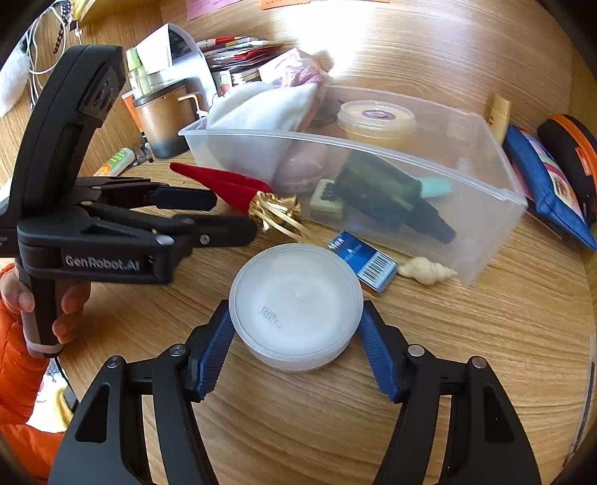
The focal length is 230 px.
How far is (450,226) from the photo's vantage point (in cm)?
10.8

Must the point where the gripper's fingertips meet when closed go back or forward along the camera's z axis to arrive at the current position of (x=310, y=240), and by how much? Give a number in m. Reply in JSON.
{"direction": "forward", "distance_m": 0.039}

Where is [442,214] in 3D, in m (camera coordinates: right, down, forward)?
(0.081, -0.018, 0.106)

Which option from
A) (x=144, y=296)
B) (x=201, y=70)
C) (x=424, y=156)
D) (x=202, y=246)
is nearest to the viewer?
(x=202, y=246)

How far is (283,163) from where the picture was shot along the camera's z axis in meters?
0.14

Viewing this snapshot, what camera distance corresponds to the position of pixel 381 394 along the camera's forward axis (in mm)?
96

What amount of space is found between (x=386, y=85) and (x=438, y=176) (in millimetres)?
289

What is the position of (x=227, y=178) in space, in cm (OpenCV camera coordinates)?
(-4.6, -4.7, 14.9)

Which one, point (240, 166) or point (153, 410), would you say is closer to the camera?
point (153, 410)

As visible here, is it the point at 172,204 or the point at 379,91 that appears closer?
the point at 172,204

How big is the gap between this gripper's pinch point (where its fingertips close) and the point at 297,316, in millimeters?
31

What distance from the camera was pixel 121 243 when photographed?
0.07 metres

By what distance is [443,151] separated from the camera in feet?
0.67

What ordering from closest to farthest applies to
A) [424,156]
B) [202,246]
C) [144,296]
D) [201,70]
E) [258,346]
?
1. [258,346]
2. [202,246]
3. [144,296]
4. [424,156]
5. [201,70]

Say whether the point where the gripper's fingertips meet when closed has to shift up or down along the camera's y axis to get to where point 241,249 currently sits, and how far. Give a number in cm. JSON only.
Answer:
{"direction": "up", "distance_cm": 3.5}

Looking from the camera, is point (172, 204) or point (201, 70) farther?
point (201, 70)

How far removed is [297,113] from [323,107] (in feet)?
0.41

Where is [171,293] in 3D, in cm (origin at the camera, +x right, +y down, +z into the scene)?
(-9.2, 3.4, 15.2)

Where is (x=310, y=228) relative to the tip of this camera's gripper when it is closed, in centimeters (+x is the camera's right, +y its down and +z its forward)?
(1.1, -5.2, 4.8)

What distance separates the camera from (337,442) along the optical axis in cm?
8.3

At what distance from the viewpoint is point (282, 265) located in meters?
0.12

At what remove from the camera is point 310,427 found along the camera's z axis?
9.0 cm

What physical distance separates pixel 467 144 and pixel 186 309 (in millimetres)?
305

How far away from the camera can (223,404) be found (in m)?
0.10

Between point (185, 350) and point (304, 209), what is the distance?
13.0 cm

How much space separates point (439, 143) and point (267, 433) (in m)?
0.29

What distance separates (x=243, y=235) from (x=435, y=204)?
0.368 ft
